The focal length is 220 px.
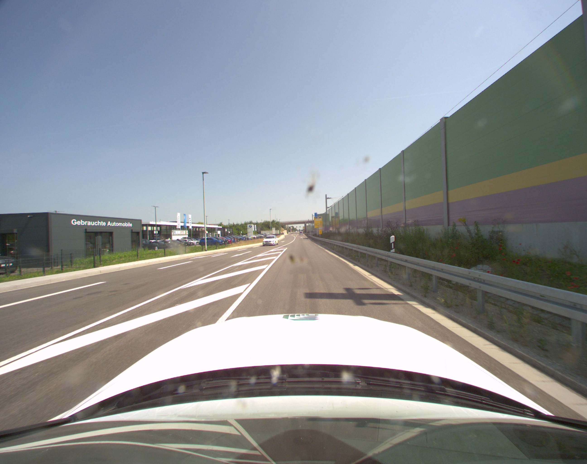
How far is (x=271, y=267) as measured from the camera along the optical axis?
958cm

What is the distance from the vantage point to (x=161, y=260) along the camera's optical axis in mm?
15323

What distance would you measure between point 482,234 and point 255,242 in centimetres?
3373

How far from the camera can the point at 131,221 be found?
2483 cm

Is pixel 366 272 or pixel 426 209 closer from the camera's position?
pixel 366 272

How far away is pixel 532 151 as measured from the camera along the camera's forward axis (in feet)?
19.6

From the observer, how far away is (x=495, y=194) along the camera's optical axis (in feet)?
23.4

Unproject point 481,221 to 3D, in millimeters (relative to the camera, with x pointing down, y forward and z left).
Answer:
(-326, 7737, -6472)

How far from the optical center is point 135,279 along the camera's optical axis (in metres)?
8.51

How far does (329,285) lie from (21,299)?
28.7ft

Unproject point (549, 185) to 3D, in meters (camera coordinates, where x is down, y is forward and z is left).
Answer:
(-1.14, 5.60, -6.41)

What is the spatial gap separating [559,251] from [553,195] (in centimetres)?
138

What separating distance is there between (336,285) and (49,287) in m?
10.2

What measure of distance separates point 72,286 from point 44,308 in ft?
11.1

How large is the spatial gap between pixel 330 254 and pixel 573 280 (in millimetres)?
12046

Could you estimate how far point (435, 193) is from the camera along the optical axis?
10265mm

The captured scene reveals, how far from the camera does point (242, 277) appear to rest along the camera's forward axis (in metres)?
7.48

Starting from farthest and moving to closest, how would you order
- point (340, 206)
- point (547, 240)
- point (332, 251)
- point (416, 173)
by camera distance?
point (340, 206) > point (332, 251) > point (416, 173) > point (547, 240)

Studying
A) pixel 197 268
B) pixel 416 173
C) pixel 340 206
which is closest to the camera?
pixel 197 268

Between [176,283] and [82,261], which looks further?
[82,261]

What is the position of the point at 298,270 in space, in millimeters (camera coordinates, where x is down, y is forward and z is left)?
(1575, 8804, -27)

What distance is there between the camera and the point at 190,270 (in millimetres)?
10071

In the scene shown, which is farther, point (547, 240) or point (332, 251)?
point (332, 251)
